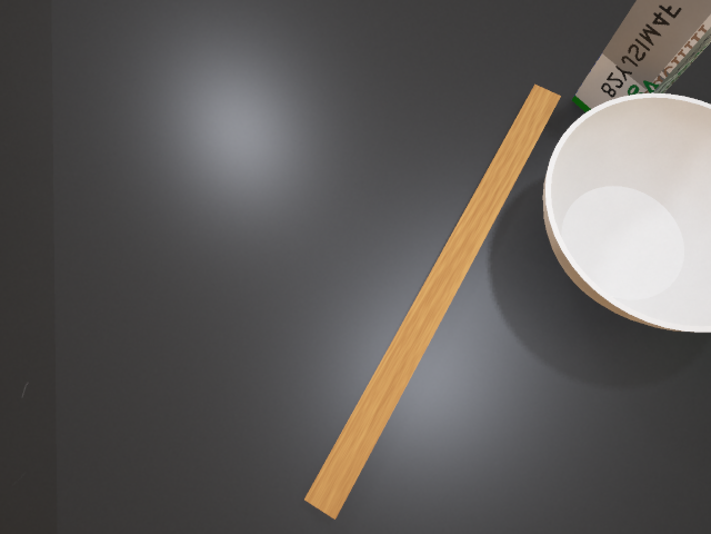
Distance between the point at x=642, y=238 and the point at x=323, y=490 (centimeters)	20.5
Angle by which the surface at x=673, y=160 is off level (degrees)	61
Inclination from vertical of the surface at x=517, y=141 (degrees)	90
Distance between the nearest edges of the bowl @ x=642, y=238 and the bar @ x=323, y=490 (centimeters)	2.3
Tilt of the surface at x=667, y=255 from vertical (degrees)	90
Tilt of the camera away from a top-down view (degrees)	17
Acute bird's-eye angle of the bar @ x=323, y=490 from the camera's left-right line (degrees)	60
